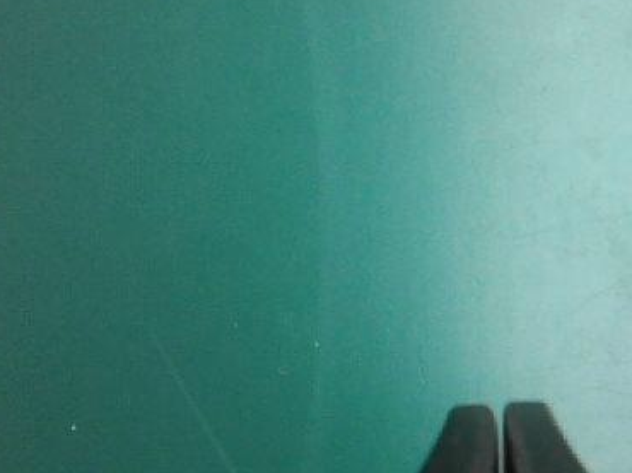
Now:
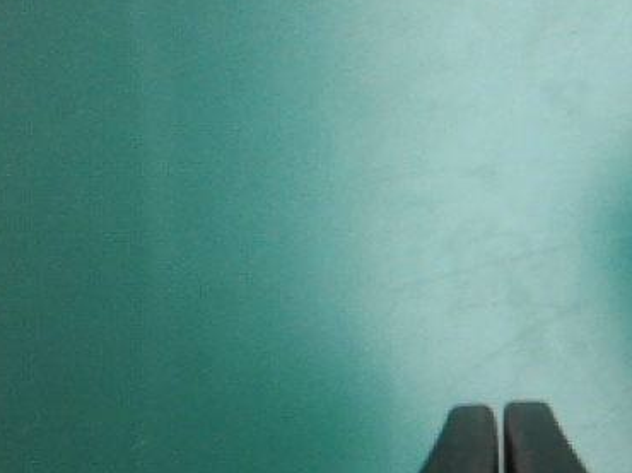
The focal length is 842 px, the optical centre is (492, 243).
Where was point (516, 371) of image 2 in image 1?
[613, 312]
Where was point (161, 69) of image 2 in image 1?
[328, 60]
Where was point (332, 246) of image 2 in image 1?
[459, 202]
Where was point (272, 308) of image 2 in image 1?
[411, 250]
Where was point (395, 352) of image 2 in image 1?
[510, 291]
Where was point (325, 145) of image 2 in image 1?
[455, 121]
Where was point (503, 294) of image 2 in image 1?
[602, 246]
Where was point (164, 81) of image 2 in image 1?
[330, 69]
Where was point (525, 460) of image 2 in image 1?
on the gripper
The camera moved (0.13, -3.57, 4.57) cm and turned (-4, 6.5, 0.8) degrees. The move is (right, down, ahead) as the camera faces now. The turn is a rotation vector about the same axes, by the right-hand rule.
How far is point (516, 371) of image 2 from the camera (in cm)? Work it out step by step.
In image 1: (613, 312)
Lens distortion: small
Corrected for the turn = (613, 312) rotated by (4, -6.5, -0.8) degrees = (517, 252)
Shift in y = 252 - 371 = -119 px
Pixels from centre = 252 - 243 = 9 px
Depth = (focal length * move down - pixels from centre * move ahead) / shift = (842 * (-3.57) - 9 * 4.57) / (-119) = (-3005.94 - 41.13) / (-119) = -3047.07 / (-119) = 25.6 cm
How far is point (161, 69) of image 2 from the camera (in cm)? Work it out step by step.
In image 1: (328, 60)
Lens distortion: small
Corrected for the turn = (328, 60) rotated by (4, -6.5, -0.8) degrees = (219, -6)
Shift in y = -6 - 69 = -75 px
Pixels from centre = -6 - 243 = -249 px
Depth = (focal length * move down - pixels from centre * move ahead) / shift = (842 * (-3.57) - (-249) * 4.57) / (-75) = (-3005.94 - (-1137.93)) / (-75) = -1868.01 / (-75) = 24.9 cm
